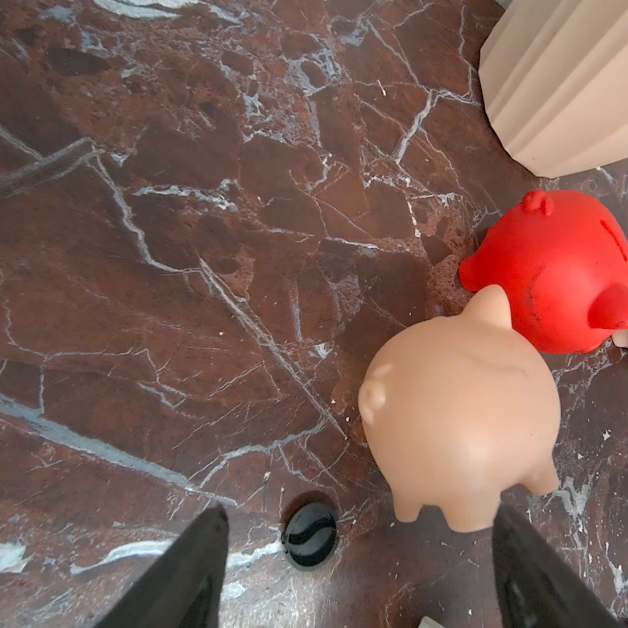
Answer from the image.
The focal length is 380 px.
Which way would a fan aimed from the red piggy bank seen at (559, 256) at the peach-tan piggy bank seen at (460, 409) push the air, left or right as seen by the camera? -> left
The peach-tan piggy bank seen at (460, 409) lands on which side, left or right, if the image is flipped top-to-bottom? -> right
